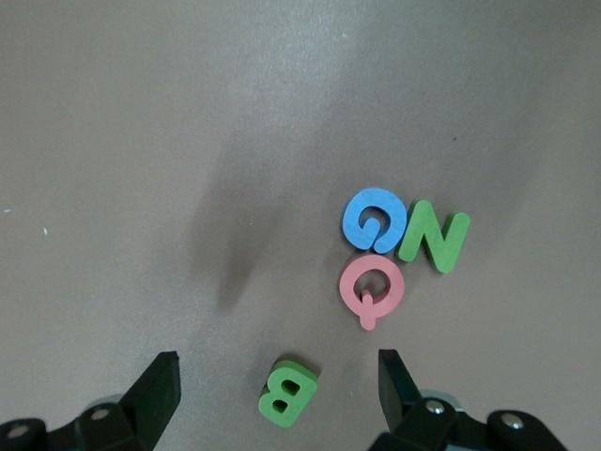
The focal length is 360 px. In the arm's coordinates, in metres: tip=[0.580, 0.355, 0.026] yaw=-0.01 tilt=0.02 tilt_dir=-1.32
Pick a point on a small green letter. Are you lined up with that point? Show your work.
Small green letter: pixel (291, 387)
Spot straight below the gripper: (281, 333)
Error right in the picture ≈ 0.005 m
Error up in the picture ≈ -0.028 m
Picture right, in the arm's axes = (cos(yaw), sin(yaw)) = (cos(-0.01), sin(-0.01)) = (1.000, -0.010)
Picture up, in the arm's axes = (-sin(yaw), cos(yaw)) = (0.010, 1.000)
Move = error right × picture right + error up × picture up = 0.005 × (1.000, -0.010) + (-0.028) × (0.010, 1.000) = (0.005, -0.028) m
Goal = tip + move = (0.580, 0.355) + (0.005, -0.028) = (0.585, 0.327) m
Distance to move = √(0.005² + (-0.028)²) = 0.028 m
Lined up (within 0.02 m)? 0.028 ≥ 0.02, so no
